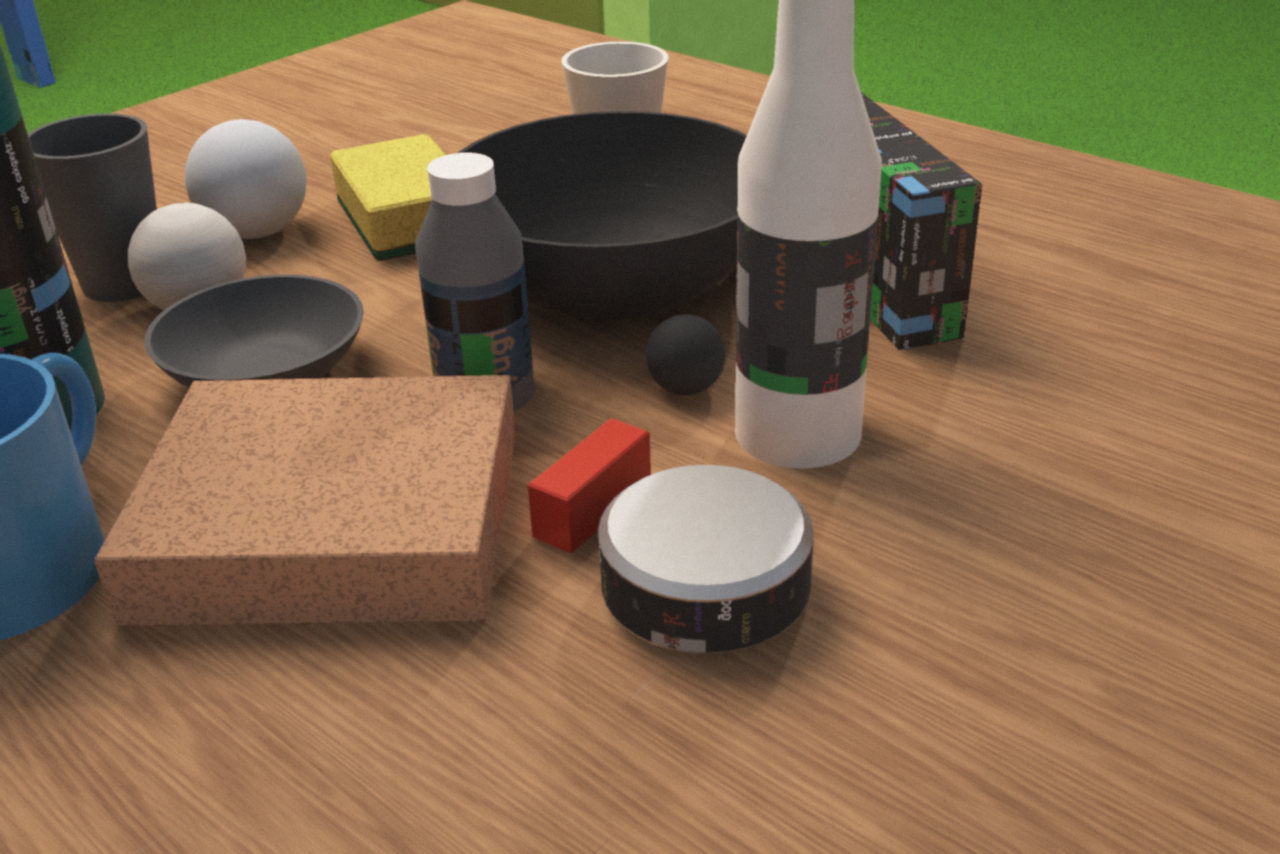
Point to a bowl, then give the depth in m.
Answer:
[256, 330], 0.723 m

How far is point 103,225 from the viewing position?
74.2 cm

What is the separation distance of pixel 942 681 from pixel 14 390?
396mm

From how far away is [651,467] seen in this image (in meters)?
0.619

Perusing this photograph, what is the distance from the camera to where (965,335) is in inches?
28.01

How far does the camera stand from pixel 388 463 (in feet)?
1.857

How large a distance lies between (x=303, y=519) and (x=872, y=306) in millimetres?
335

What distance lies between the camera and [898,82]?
291.8 cm

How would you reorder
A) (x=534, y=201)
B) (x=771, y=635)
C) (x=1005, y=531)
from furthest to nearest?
(x=534, y=201) → (x=1005, y=531) → (x=771, y=635)

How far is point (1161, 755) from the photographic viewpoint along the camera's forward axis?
466mm

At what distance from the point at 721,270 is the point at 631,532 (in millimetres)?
222

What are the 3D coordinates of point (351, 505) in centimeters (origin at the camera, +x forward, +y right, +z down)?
(54.2, -11.7, 3.2)

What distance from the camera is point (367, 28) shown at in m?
3.363

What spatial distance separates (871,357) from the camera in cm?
69.6

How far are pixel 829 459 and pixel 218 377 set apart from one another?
292 mm

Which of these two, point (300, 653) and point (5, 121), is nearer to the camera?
point (300, 653)

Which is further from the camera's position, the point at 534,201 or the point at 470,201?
the point at 534,201

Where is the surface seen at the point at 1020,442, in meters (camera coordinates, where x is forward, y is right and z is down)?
(0.627, 0.178, 0.007)
